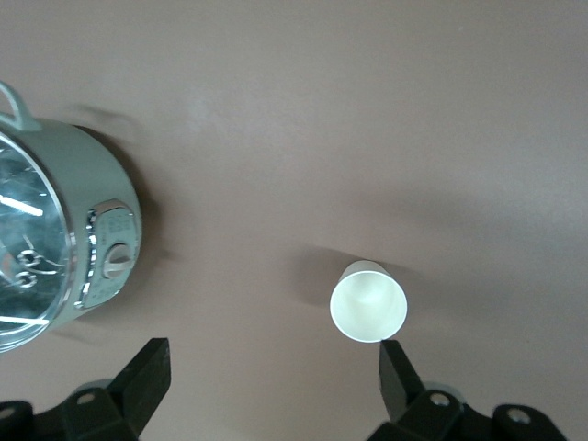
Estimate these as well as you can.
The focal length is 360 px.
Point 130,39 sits 42.4 centimeters from the camera.
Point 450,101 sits 39.4 centimeters from the camera.
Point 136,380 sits 12.1 centimeters from the camera.
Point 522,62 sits 37.9 centimeters from the camera.
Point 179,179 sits 44.7 centimeters from the camera.
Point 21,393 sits 53.5 centimeters from the camera.
